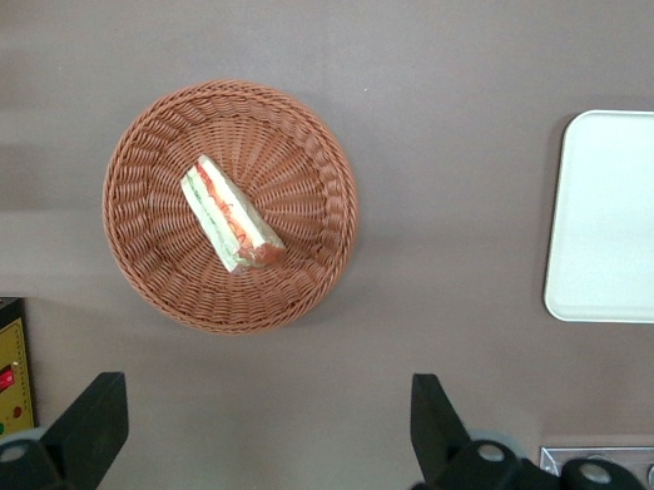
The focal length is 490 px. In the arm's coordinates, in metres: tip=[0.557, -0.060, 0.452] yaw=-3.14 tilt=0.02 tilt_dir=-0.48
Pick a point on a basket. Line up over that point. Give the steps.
Basket: pixel (273, 147)
Where the gripper would land: (304, 213)
Offset right in the image ≈ -0.036 m
Offset up in the image ≈ 0.080 m
Image right, in the arm's axes = (cos(yaw), sin(yaw)) = (cos(-3.14), sin(-3.14)) = (-1.000, -0.002)
Image up, in the arm's axes = (-sin(yaw), cos(yaw)) = (0.002, -1.000)
Move = offset right × image right + offset up × image up = -0.036 × (-1.000, -0.002) + 0.080 × (0.002, -1.000) = (0.036, -0.080) m
New position = tip + move = (0.557, -0.060) + (0.036, -0.080) = (0.593, -0.140) m
Length of the move = √(0.036² + (-0.080)²) = 0.088 m
Lined up to begin with (within 0.02 m)? 0.088 ≥ 0.02, so no
